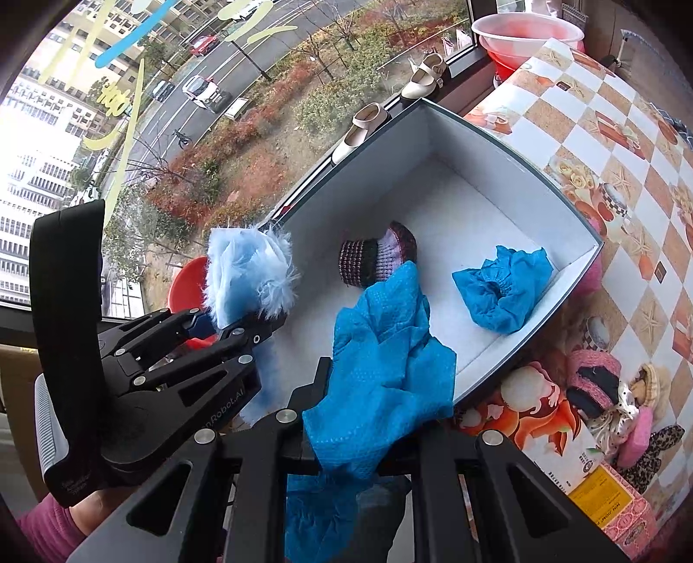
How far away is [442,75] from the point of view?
0.626 meters

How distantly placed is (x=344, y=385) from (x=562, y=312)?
0.848 ft

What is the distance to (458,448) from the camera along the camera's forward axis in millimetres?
67

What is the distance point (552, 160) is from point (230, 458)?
39.4 centimetres

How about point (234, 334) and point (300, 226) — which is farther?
point (300, 226)

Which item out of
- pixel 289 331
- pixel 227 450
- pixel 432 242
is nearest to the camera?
pixel 227 450

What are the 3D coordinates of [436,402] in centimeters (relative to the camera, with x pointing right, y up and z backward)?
(2.6, -3.2, -7.4)

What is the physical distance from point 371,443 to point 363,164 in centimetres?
23.1

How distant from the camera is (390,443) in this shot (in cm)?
6.4

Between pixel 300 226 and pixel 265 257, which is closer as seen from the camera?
pixel 265 257

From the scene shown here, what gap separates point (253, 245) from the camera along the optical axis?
147mm

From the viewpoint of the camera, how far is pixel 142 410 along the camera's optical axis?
0.251ft

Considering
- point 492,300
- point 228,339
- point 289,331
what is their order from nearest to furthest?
1. point 228,339
2. point 492,300
3. point 289,331

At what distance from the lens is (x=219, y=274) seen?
0.473 ft

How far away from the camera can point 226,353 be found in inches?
4.83

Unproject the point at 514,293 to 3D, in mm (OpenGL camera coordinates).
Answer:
(123, 2, -171)

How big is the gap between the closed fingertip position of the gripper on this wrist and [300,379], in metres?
0.159

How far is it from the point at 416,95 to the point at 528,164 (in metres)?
0.751

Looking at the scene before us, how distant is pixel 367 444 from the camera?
0.208 feet

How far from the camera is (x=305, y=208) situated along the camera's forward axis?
23.1cm

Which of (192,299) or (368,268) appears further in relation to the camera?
(192,299)

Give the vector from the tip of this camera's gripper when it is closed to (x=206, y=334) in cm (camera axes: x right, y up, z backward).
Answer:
(-9.9, 1.0, -3.4)

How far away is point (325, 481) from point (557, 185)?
353mm

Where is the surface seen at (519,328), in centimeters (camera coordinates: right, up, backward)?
(13.1, -2.5, -17.5)

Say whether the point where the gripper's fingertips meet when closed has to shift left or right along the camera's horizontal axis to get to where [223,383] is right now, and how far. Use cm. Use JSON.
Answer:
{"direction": "left", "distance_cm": 5.4}

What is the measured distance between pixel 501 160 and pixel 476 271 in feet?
0.339

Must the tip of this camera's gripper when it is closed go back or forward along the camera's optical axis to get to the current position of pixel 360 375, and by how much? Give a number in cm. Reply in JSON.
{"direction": "back", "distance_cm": 4.8}
